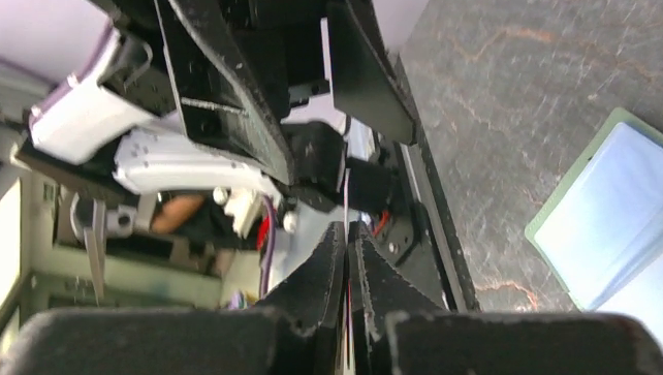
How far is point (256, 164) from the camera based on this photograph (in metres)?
0.20

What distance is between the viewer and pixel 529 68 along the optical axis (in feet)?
1.19

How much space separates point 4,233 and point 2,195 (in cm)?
29.3

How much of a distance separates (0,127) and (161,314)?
0.85 meters

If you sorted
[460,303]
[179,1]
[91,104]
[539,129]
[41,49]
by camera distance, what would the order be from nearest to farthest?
[179,1], [539,129], [460,303], [91,104], [41,49]

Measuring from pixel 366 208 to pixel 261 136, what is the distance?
0.33 metres

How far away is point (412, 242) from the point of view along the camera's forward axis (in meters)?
0.45

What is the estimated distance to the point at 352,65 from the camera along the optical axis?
0.742 feet

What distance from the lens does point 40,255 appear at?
3.68 meters

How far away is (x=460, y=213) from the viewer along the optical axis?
0.40m

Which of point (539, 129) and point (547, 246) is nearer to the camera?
point (547, 246)

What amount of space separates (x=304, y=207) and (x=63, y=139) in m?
0.52

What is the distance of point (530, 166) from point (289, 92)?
197 millimetres

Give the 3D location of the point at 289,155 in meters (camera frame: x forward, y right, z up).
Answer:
(0.177, -0.016, 0.013)

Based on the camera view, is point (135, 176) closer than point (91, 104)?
No

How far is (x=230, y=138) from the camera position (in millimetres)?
220

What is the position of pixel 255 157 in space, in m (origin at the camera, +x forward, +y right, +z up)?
(0.200, -0.033, 0.013)

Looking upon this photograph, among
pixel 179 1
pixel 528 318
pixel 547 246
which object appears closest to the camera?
pixel 528 318

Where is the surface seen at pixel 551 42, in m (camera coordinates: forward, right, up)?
(0.343, 0.176, 0.115)

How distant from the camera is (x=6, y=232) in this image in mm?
3320

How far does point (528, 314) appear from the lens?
0.03 m

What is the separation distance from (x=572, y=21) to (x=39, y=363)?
0.39 m
